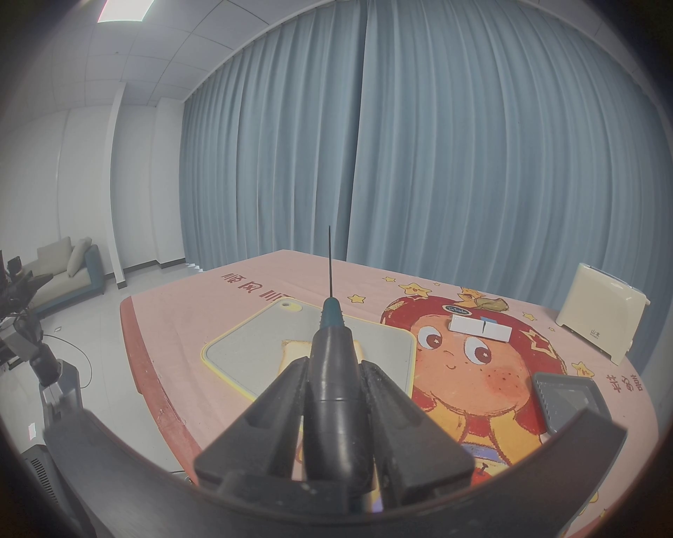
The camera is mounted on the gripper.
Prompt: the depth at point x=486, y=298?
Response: 0.395 m.

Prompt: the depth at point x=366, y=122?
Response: 0.842 m.

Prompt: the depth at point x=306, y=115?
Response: 1.007 m.

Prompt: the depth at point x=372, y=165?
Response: 0.929 m.

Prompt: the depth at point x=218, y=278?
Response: 0.414 m.

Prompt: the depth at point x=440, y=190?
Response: 0.809 m.

